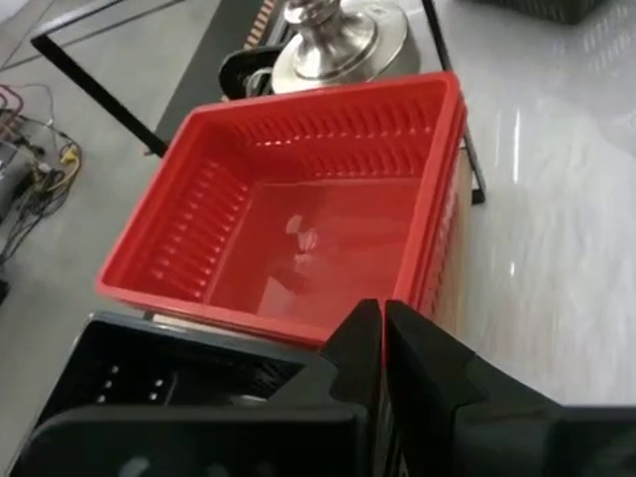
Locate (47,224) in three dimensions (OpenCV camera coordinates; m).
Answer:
(-1.391, -0.071, 2.276)

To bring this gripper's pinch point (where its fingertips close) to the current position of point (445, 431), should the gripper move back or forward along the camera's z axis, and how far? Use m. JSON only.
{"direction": "back", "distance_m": 0.049}

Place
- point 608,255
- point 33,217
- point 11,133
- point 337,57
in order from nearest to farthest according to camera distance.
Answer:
point 608,255 < point 337,57 < point 33,217 < point 11,133

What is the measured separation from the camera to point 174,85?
2.42 metres

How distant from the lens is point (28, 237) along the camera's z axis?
7.546 ft

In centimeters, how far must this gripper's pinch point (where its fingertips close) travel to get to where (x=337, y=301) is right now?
9.5

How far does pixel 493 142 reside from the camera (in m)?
0.28

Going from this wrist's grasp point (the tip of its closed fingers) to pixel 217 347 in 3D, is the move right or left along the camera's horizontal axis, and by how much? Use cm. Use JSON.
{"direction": "left", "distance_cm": 5.4}

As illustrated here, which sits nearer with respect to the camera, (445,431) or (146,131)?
(445,431)

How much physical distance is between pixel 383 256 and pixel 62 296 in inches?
80.04

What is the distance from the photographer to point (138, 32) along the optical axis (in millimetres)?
3056

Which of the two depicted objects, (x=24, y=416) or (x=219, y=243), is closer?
(x=219, y=243)

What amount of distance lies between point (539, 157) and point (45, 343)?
2002 millimetres

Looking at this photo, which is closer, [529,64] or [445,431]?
[445,431]

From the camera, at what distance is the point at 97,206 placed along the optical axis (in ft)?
7.02

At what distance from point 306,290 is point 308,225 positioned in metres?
0.04

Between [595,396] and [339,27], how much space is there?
0.987 feet

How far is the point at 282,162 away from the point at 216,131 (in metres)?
0.04

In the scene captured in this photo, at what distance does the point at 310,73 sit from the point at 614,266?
259mm

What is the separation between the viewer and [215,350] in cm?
16.7

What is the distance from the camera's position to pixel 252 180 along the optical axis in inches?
10.70

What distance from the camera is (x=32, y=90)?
3407 millimetres

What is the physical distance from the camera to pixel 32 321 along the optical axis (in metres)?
1.90

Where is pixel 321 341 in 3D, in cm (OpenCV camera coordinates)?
(0.1, 3.3, 13.7)

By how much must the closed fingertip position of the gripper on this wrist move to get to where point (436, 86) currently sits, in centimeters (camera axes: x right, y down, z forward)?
(3.1, -8.1, 6.2)

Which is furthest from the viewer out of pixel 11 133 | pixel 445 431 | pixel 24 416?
pixel 11 133

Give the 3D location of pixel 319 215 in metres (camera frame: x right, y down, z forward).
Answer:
(0.001, -0.013, 0.239)
